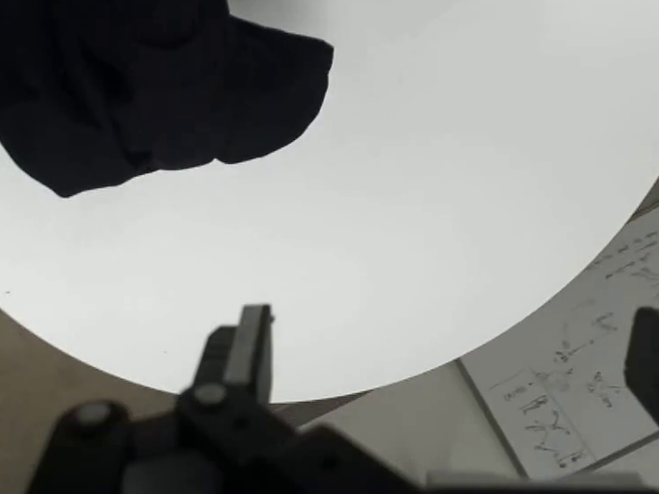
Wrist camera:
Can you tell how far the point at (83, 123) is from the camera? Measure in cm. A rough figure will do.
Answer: 38
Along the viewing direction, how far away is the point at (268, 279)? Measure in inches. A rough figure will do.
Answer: 32
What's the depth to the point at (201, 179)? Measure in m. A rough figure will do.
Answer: 0.71
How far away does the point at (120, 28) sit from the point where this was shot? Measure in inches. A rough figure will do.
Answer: 15
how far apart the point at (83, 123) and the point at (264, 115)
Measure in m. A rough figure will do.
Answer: 0.11
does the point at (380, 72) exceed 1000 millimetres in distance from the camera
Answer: No
